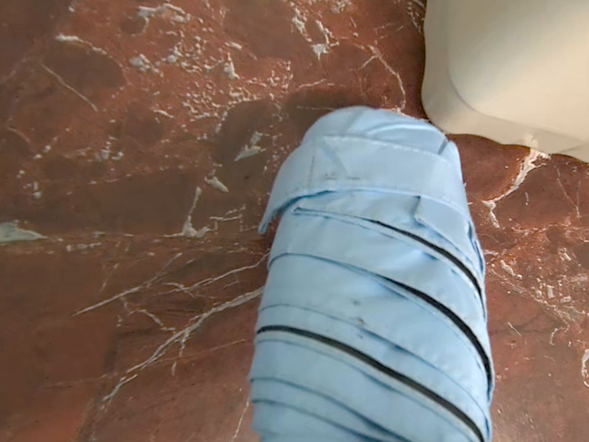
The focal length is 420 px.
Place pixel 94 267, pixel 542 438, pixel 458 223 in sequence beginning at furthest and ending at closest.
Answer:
pixel 542 438
pixel 94 267
pixel 458 223

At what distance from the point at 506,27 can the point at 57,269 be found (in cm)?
18.6

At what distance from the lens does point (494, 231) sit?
8.60 inches

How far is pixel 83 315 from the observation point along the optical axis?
0.179 metres

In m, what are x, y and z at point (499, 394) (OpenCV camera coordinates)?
(0.108, 0.086, 0.204)

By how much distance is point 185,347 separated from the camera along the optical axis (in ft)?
0.600

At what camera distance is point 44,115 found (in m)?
0.189

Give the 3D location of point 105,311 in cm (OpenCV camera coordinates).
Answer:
(-7.3, 3.4, 18.0)

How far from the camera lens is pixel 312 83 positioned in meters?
0.213

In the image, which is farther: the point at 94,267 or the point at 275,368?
the point at 94,267

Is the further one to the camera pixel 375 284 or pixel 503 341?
pixel 503 341

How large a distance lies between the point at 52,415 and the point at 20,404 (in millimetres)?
11

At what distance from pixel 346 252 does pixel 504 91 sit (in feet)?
0.332

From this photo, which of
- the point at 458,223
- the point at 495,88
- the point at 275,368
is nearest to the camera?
the point at 275,368

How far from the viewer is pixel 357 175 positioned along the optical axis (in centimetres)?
12.6

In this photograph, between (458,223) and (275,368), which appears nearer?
(275,368)

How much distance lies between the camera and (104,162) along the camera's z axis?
190mm

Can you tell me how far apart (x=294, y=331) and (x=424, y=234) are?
1.71 inches

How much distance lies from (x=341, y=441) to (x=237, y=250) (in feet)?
0.384

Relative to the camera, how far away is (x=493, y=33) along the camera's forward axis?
5.73 inches

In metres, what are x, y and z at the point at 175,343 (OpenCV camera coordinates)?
(-0.047, 0.048, 0.182)

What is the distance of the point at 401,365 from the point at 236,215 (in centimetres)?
11.8

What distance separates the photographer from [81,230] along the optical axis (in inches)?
7.25
